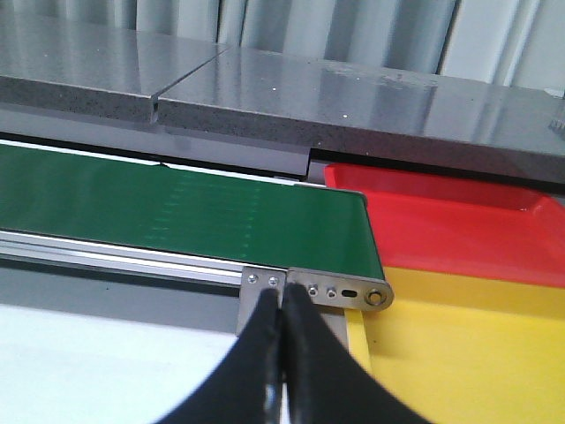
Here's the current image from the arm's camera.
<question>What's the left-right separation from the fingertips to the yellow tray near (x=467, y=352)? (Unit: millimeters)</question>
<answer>Right 151 mm.</answer>
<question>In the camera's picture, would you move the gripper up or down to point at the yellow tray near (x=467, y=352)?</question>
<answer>Down.</answer>
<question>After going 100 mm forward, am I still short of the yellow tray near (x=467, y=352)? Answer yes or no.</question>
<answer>Yes.</answer>
